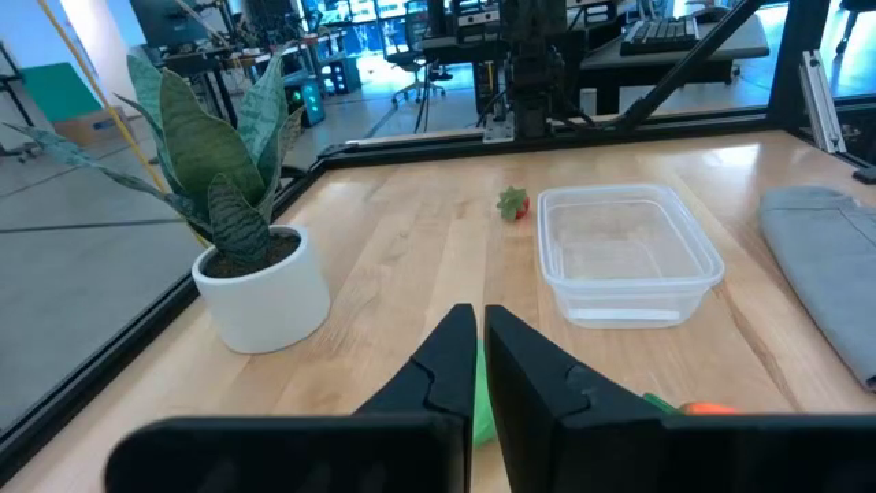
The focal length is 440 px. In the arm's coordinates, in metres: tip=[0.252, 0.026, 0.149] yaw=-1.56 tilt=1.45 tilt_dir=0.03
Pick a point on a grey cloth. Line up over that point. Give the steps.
Grey cloth: pixel (816, 225)
Spot straight below the gripper: below the picture
Offset right in the picture: about 0.307 m
Offset up in the picture: about 0.271 m
Picture right, in the arm's axes = (cos(yaw), sin(yaw)) = (cos(-1.56), sin(-1.56)) = (0.011, -1.000)
Picture up, in the arm's axes = (-sin(yaw), cos(yaw)) = (1.000, 0.011)
Move = offset right * picture right + offset up * picture up = 0.307 * (0.011, -1.000) + 0.271 * (1.000, 0.011) = (0.274, -0.304) m
New position = tip + move = (0.252, 0.026) + (0.274, -0.304) = (0.526, -0.278) m
Distance to move = sqrt(0.274^2 + (-0.304)^2) = 0.409 m
Lined up before the move (within 0.02 m)? 0.409 >= 0.02, so no
